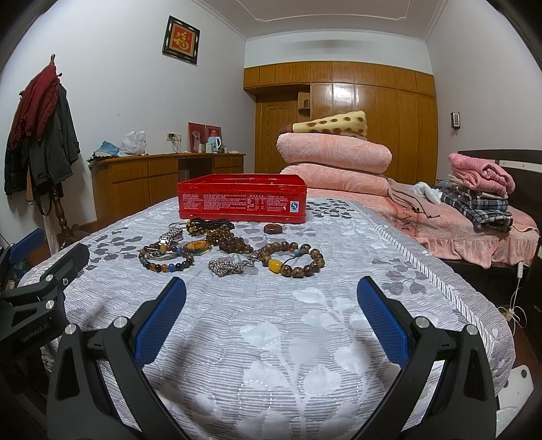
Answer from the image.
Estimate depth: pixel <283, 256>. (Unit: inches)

9.9

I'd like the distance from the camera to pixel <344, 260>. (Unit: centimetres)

23.6

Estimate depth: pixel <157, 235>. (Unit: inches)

11.5

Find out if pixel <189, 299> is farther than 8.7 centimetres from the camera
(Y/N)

Y

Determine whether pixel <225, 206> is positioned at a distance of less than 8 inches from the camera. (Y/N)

N

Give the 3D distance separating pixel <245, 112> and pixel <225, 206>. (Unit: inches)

156.1

